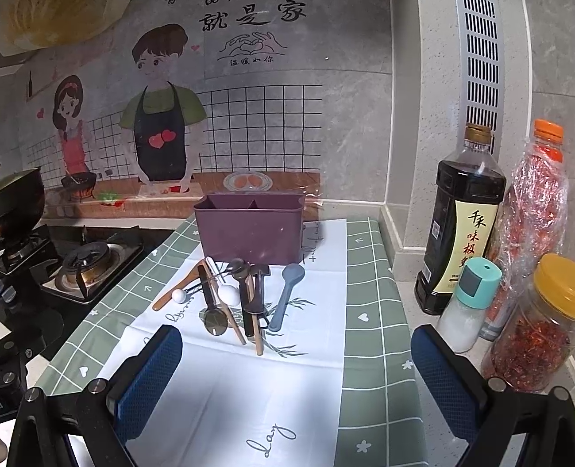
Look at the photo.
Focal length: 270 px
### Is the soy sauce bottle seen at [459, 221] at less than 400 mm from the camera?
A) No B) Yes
B

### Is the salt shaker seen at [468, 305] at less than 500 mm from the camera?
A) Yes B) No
A

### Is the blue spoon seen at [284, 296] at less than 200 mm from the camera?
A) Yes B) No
B

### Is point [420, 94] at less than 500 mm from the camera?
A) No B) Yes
B

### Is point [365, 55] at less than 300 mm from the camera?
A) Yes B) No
B

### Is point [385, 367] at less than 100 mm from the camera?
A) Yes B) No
B

